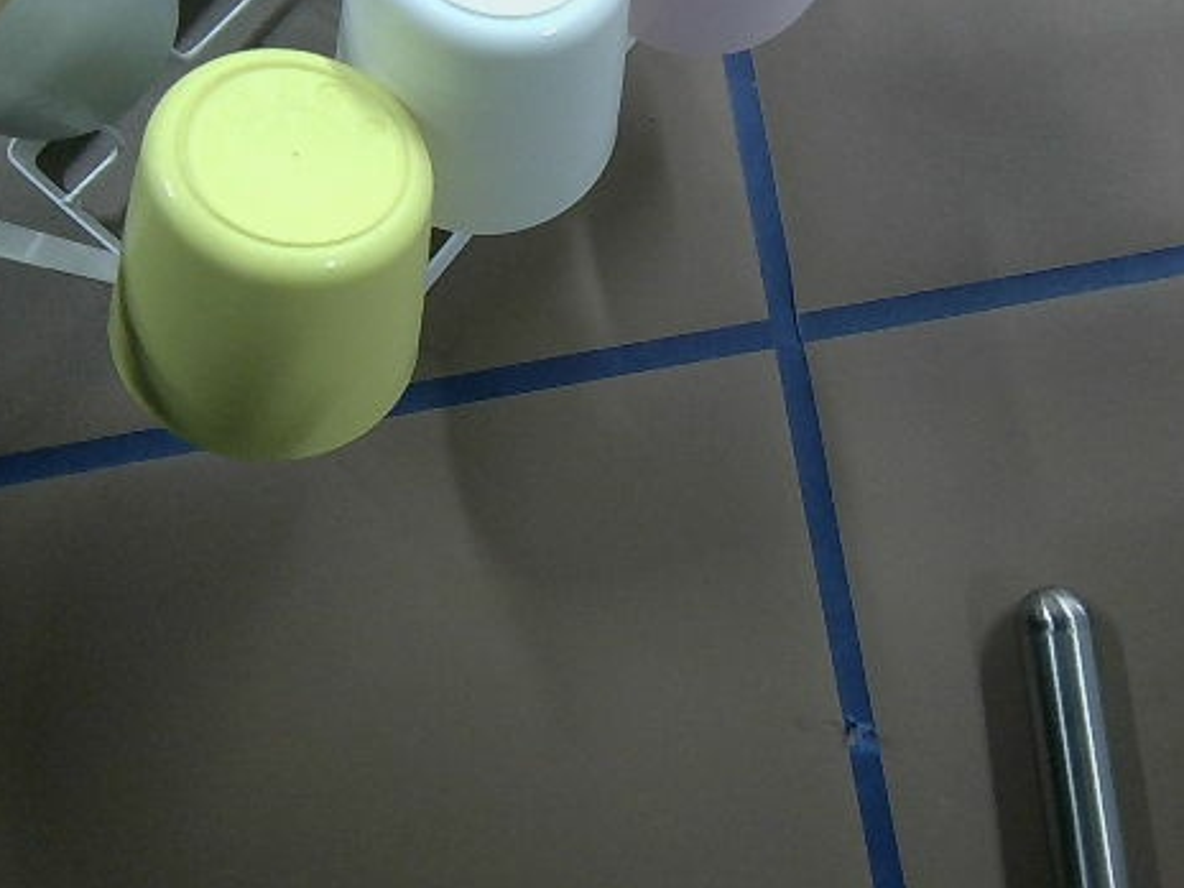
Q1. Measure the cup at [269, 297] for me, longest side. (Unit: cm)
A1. 9.8 cm

